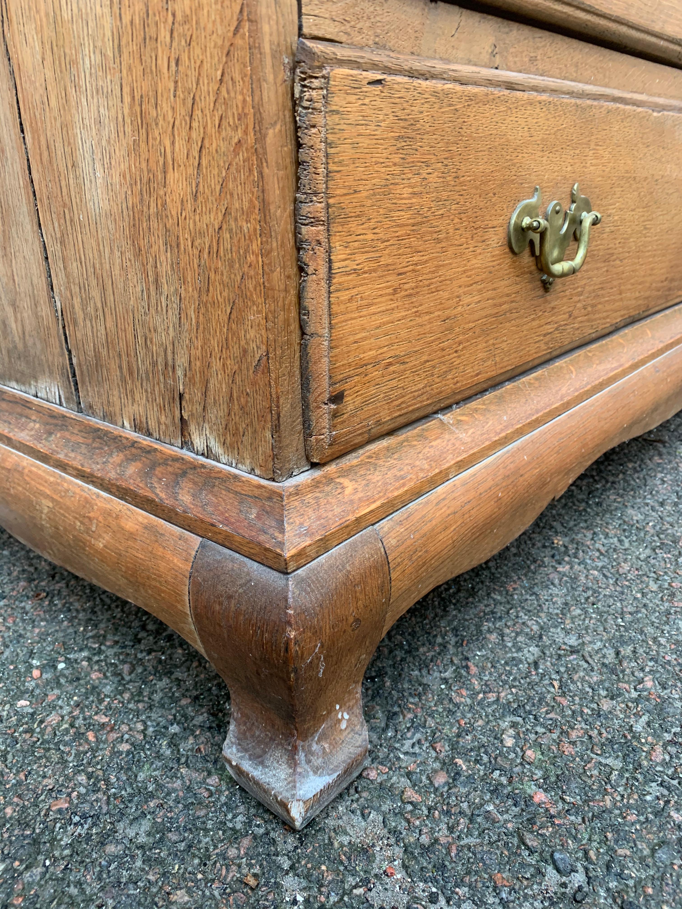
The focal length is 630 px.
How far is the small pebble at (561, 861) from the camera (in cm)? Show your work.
Opposite edges: (556, 850), (567, 876)
Physical span ≈ 2.3 cm
Span in pixels = √((567 - 556)² + (876 - 850)²) = 28 px
Distance = focal length × physical span / span in pixels = 630 × 2.3 / 28 = 51.8 cm
